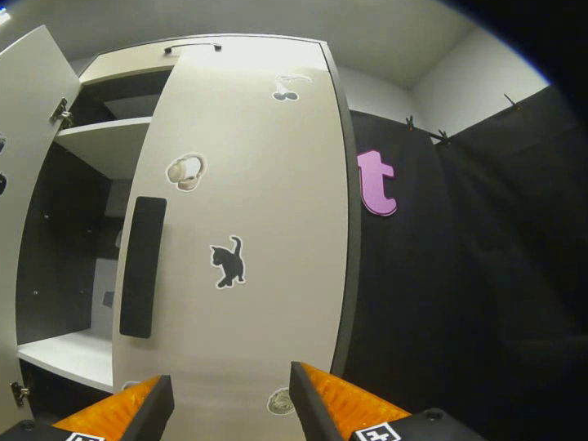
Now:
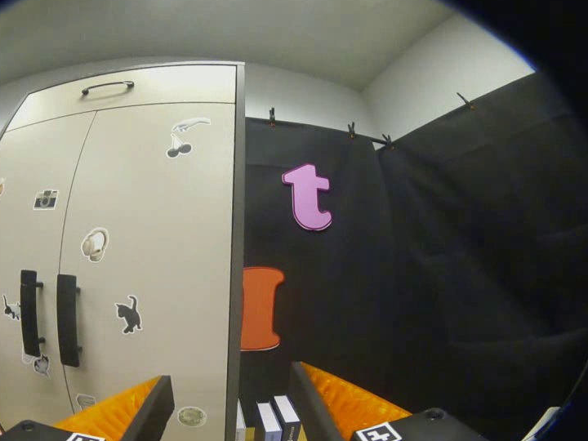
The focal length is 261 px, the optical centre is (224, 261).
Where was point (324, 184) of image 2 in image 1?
[389, 171]
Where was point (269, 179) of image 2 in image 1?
hidden
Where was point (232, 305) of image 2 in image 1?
[348, 260]
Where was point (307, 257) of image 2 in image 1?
[374, 242]
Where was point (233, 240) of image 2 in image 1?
[350, 192]
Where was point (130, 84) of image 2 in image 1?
[217, 46]
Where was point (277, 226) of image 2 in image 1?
hidden
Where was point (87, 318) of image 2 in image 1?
[173, 263]
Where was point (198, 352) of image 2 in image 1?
[307, 313]
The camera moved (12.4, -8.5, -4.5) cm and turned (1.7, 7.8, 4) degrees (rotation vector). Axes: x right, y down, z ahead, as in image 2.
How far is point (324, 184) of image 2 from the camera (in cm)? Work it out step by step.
Same point in image 1: (389, 171)
Lens distortion: too large to triangulate
Depth by eye ≈ 116.3 cm
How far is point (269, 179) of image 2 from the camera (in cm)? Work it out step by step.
Same point in image 1: hidden, so can't triangulate
Depth by eye ≈ 113.3 cm
